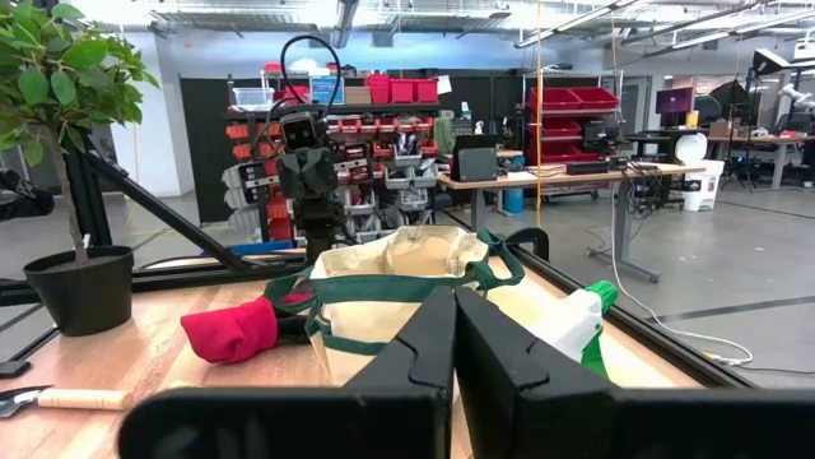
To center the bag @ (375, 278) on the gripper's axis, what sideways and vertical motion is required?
35 millimeters to the left / 84 millimeters down

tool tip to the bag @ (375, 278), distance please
200 millimeters

